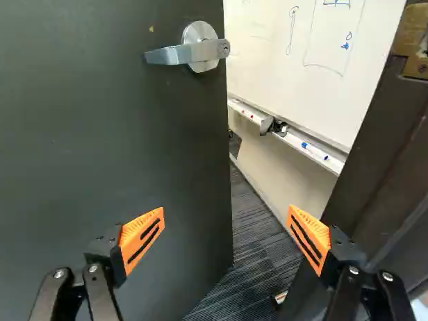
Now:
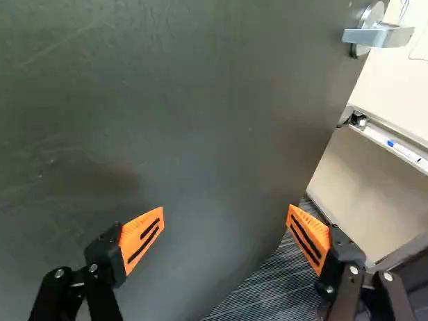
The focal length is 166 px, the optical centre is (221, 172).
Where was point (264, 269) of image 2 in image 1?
[219, 287]
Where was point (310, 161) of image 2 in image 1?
[213, 170]
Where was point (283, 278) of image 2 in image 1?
[237, 295]
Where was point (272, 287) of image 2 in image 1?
[227, 305]
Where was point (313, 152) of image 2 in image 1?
[210, 161]
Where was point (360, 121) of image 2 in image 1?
[282, 128]
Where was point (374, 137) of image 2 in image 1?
[291, 141]
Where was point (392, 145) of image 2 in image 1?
[305, 147]
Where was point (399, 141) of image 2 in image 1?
[311, 142]
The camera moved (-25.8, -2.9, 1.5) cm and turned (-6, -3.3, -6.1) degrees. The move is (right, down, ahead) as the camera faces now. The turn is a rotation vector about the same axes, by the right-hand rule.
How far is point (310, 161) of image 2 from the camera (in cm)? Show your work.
Match in image 1: (213, 170)
Lens distortion: small
With the camera's turn undone = (213, 170) rotated by (6, 3.3, 6.1) degrees = (224, 152)
Disparity in x = 224 - 310 = -86 px
Pixels from centre = 224 - 221 = 3 px
Depth = (focal length * move right - pixels from centre * move ahead) / disparity = (166 * (-25.8) - 3 * 1.5) / (-86) = (-4282.8 - 4.5) / (-86) = -4287.3 / (-86) = 49.9 cm
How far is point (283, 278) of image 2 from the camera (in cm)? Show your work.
Match in image 1: (237, 295)
Lens distortion: small
With the camera's turn undone = (237, 295) rotated by (6, 3.3, 6.1) degrees = (234, 272)
Disparity in x = 234 - 283 = -49 px
Pixels from centre = 234 - 221 = 13 px
Depth = (focal length * move right - pixels from centre * move ahead) / disparity = (166 * (-25.8) - 13 * 1.5) / (-49) = (-4282.8 - 19.5) / (-49) = -4302.3 / (-49) = 87.8 cm
